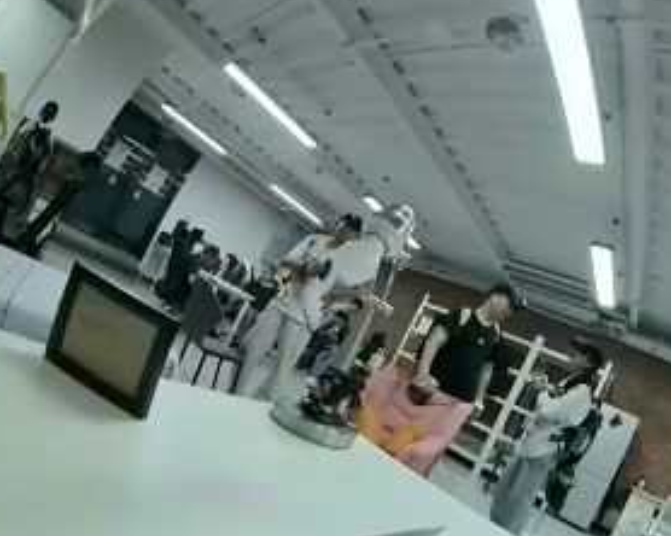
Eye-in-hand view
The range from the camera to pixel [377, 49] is 2.85 m.
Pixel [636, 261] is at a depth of 2.64 m.
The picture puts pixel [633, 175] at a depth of 1.93 m.
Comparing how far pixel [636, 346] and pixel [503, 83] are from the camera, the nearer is pixel [503, 83].
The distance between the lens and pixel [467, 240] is 4.89 m.
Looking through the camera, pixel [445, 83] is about 2.81 m away.
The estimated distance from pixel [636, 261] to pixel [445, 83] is 2.29 m.
